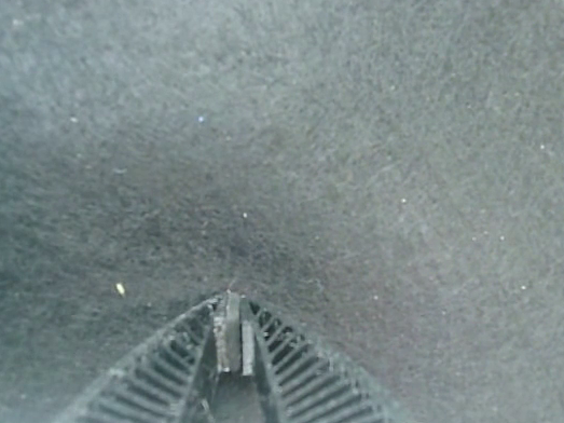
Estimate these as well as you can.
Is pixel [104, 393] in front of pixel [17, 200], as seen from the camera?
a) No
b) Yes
b)

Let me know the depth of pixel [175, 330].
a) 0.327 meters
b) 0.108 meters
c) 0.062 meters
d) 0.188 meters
b)

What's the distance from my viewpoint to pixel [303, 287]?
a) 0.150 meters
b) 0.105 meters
a)

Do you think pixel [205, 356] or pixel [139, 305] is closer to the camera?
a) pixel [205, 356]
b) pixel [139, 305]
a)

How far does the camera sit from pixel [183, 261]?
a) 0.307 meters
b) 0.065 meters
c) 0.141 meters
c)

